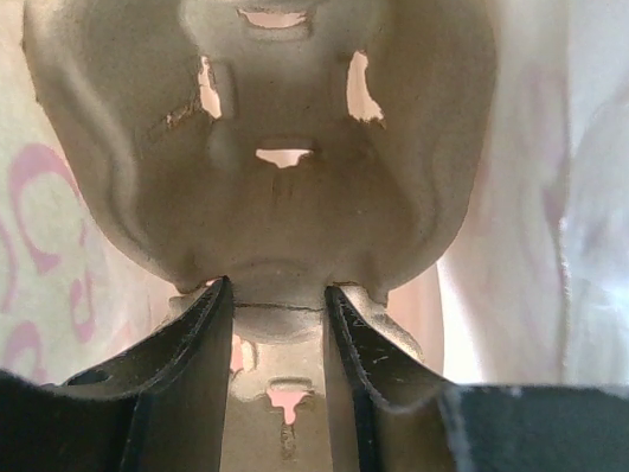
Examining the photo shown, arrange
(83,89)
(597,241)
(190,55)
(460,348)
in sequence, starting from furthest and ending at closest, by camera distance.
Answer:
1. (460,348)
2. (597,241)
3. (190,55)
4. (83,89)

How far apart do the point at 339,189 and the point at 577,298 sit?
12.8cm

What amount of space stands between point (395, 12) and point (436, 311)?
0.504 feet

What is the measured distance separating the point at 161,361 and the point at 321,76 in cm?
9.6

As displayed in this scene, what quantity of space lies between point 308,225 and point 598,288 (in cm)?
13.8

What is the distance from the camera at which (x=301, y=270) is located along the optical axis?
0.14 metres

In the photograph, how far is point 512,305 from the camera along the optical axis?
218mm

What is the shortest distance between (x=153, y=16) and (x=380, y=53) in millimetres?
61

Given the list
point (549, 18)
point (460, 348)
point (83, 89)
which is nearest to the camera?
point (83, 89)

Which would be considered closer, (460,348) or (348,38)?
(348,38)

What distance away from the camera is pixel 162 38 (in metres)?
0.13

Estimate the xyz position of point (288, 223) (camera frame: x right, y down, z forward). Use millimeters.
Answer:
(-8, -4, 146)

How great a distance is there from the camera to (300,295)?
0.14 meters

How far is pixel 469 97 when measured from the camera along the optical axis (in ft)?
0.39

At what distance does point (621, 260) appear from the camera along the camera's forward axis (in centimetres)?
19.4

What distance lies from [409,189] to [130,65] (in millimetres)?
83

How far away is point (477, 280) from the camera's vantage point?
8.55 inches

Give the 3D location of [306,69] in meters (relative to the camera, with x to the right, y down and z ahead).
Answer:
(-0.003, -0.050, 0.140)

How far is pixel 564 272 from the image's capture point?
20.2 centimetres

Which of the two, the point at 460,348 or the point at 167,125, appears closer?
the point at 167,125

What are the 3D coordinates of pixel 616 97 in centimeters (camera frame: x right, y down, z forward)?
(11.2, -5.1, 17.4)

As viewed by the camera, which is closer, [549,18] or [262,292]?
[262,292]

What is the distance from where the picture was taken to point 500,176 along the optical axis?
7.68 inches
